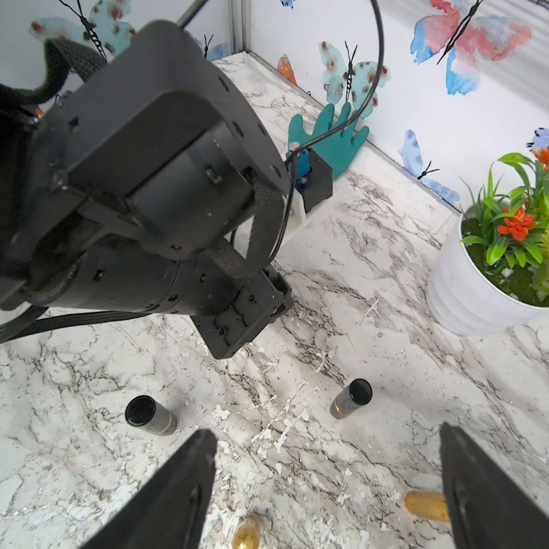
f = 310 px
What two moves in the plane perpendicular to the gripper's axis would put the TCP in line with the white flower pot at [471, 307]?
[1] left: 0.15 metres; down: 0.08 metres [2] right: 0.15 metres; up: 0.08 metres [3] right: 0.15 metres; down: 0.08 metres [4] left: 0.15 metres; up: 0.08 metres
3
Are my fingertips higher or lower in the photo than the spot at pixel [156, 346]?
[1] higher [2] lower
2
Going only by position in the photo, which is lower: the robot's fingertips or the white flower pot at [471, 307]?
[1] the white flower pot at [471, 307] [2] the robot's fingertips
2
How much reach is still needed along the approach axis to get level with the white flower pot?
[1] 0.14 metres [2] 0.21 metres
2
